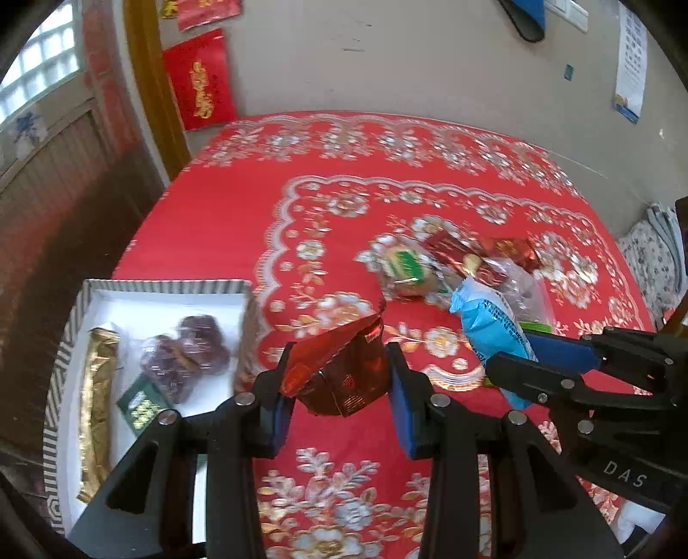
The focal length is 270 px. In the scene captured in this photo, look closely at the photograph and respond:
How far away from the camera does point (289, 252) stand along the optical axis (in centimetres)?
26.6

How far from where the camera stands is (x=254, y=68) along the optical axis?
1.393 feet

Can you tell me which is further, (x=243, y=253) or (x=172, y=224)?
(x=172, y=224)

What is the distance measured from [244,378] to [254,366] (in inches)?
0.73

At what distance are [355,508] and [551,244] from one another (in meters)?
0.39

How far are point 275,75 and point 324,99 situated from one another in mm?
130

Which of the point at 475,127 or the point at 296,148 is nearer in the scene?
the point at 296,148

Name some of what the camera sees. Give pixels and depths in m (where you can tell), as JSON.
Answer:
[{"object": "gold bar", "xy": [97, 409]}, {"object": "white box", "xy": [164, 297], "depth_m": 0.214}, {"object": "green-labelled cake", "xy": [404, 267], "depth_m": 0.223}, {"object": "green packet", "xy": [142, 406], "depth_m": 0.156}, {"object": "red foil snack packet", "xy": [344, 370], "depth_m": 0.087}]

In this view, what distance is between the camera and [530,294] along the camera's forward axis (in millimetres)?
200

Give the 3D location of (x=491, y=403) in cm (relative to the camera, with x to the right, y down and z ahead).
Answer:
(12.5, 9.9, 17.8)

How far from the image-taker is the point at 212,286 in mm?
203

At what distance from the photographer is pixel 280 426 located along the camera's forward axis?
75mm

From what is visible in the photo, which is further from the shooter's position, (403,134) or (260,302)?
(403,134)

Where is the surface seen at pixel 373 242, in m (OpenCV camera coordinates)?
(0.034, -0.043, 0.274)

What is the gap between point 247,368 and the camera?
0.19 m

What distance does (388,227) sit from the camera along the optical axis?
0.948 feet

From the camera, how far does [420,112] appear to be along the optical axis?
1.689 ft

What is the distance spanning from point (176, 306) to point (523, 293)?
1.067ft
